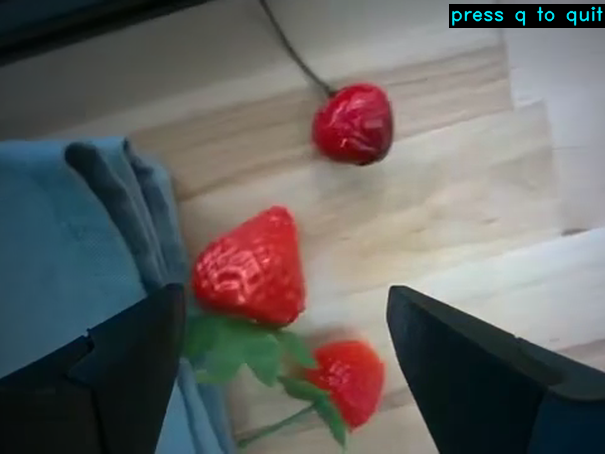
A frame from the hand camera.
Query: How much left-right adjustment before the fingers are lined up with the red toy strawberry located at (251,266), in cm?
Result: In the left-right direction, the red toy strawberry located at (251,266) is displaced from the claw by 1.0 centimeters to the left.
